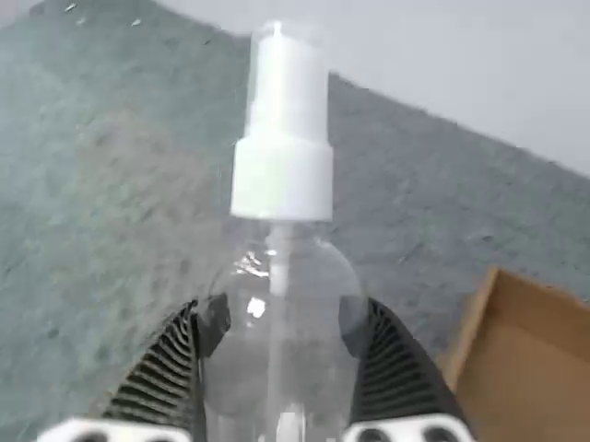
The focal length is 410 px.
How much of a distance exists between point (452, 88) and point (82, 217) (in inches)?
13.38

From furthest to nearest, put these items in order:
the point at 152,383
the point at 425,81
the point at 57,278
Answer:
the point at 425,81
the point at 57,278
the point at 152,383

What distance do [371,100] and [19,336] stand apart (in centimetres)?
36.3

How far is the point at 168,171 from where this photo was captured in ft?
1.19

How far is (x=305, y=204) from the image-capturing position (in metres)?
0.10

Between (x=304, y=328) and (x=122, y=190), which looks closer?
(x=304, y=328)

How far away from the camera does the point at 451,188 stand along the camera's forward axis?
35.8cm

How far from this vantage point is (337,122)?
0.41 metres

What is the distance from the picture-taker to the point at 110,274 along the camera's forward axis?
30.0 cm

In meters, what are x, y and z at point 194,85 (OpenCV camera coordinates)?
(-0.116, -0.146, 0.444)

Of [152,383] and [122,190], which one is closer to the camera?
[152,383]

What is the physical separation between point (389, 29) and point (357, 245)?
209 millimetres

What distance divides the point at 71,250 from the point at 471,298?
285 millimetres

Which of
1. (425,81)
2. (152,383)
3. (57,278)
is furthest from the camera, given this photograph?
(425,81)

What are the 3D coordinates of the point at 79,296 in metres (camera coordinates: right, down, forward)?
(-0.155, 0.052, 0.289)

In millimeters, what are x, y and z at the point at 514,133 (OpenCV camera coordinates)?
(192, -80, 380)

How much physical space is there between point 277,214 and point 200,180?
0.27 metres

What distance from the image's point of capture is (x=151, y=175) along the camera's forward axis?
0.36m

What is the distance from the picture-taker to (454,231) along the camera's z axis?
12.94 inches

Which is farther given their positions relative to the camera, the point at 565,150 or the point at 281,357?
the point at 565,150

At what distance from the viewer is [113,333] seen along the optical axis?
0.895 ft

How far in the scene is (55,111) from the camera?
0.41 meters

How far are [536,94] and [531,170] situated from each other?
0.07 meters
